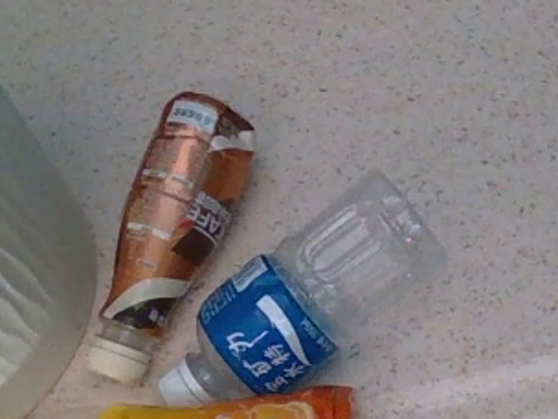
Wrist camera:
If you cut the photo vertically between the crumpled brown-labelled bottle at column 173, row 226 and the blue label at column 265, row 326, would the blue label at column 265, row 326 be on the right-hand piece?
yes
If you walked around to the far side and faced the camera, would the blue label at column 265, row 326 be on your left or right relative to the crumpled brown-labelled bottle at column 173, row 226?
left
